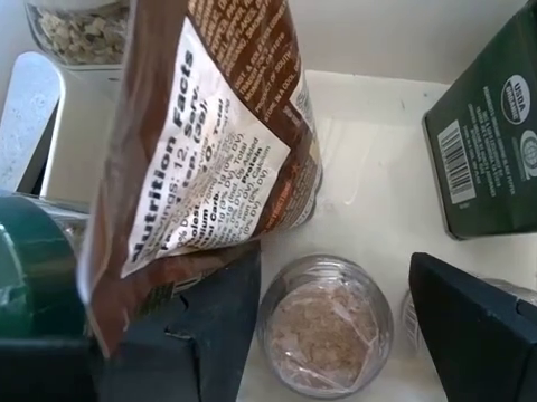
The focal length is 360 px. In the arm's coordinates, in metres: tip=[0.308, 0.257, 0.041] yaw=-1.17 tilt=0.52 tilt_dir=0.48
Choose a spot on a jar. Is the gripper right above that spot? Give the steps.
Jar: at (324, 324)
Spot straight below the gripper: (334, 267)
Offset right in the picture ≈ -0.003 m
Offset up in the picture ≈ -0.014 m
Picture right, in the arm's axes = (cos(yaw), sin(yaw)) = (cos(-1.17), sin(-1.17)) = (0.390, -0.921)
Picture up, in the arm's axes = (-sin(yaw), cos(yaw)) = (0.921, 0.390)
Move = offset right × picture right + offset up × picture up = -0.003 × (0.390, -0.921) + (-0.014) × (0.921, 0.390) = (-0.014, -0.003) m
New position = tip + move = (0.308, 0.257) + (-0.014, -0.003) = (0.294, 0.254) m
Distance to move = √((-0.014)² + (-0.003)²) = 0.014 m
Lined up (within 0.02 m)? 0.014 < 0.02, so yes
